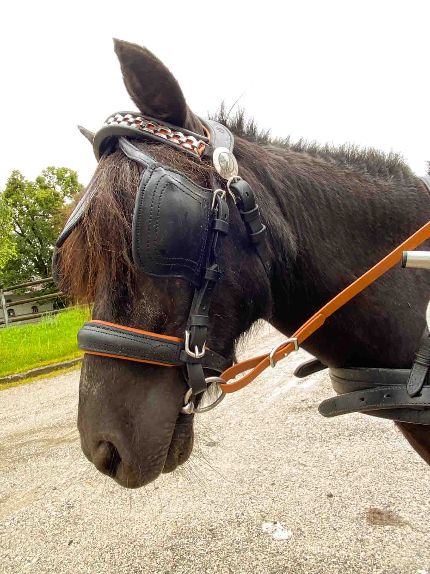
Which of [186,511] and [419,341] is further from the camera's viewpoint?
[186,511]

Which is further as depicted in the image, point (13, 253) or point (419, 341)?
point (13, 253)

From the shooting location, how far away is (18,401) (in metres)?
5.13

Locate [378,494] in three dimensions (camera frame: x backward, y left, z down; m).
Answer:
(-2.51, -1.12, 1.41)

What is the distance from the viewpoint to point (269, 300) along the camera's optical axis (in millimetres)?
1308

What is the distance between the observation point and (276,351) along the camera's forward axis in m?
1.25

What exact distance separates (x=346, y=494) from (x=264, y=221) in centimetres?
221

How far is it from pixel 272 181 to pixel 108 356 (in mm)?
843

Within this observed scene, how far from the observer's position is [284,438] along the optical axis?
3.35m

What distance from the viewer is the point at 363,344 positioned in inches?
54.5

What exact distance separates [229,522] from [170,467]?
4.82ft

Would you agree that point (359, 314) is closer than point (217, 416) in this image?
Yes

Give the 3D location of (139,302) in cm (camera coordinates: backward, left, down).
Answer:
(-115, 24, 5)

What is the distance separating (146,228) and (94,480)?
1231mm

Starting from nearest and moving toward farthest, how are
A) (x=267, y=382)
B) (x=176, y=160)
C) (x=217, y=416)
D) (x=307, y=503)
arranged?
(x=176, y=160), (x=307, y=503), (x=217, y=416), (x=267, y=382)

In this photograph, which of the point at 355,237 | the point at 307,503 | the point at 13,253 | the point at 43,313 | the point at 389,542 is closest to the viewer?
the point at 355,237

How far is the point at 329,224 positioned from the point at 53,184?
32.8m

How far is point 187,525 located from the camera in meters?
2.44

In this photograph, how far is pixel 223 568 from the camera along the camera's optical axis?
2061 millimetres

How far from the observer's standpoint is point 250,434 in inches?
137

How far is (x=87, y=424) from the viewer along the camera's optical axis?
117cm

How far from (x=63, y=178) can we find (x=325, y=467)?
1265 inches

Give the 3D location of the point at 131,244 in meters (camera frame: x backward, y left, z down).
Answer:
(-1.11, 0.25, -0.13)
